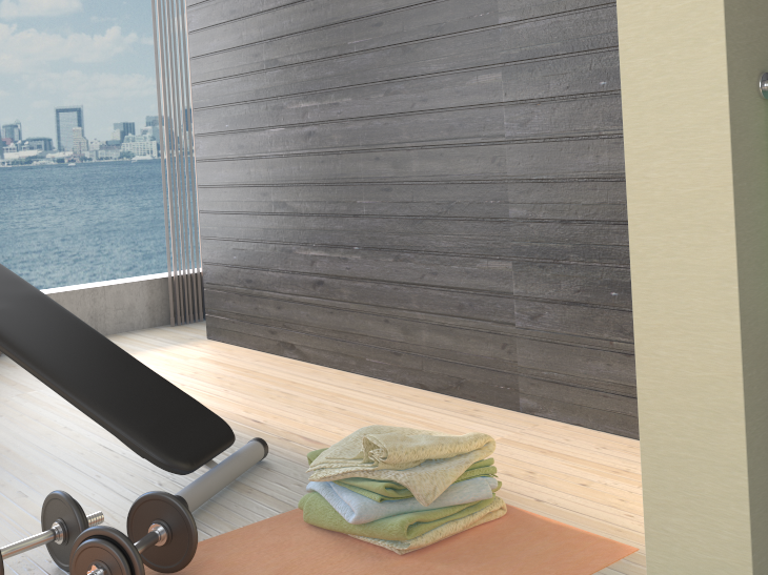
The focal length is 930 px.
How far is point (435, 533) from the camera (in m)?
2.217
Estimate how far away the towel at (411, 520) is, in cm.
223.3
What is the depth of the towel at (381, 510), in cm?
225.7
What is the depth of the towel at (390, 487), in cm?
227.8
